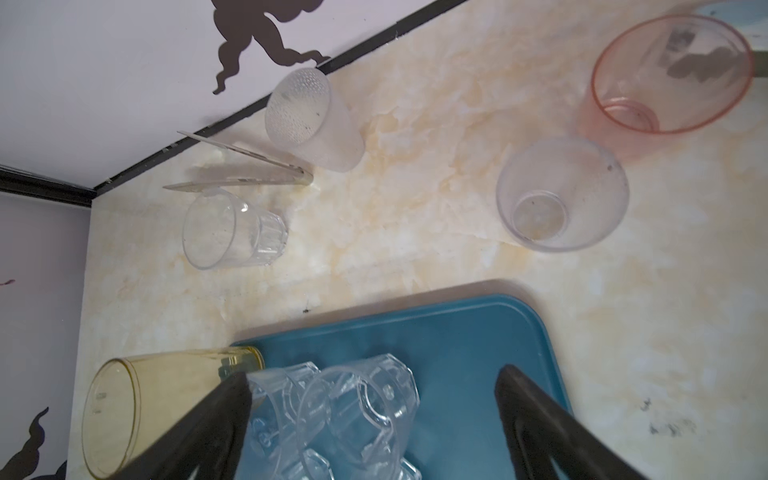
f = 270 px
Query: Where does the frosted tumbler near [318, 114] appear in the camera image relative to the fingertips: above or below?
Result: Above.
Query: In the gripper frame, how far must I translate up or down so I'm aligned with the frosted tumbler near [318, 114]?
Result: 6.7 centimetres up.
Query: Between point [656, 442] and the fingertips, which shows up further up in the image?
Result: The fingertips.
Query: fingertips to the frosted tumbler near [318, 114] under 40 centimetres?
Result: Yes.
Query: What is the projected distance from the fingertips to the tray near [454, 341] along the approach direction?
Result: 12.6 centimetres.
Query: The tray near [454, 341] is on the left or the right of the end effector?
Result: Right.
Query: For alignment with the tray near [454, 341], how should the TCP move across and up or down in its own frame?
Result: 7.5 centimetres right; 11.5 centimetres down.
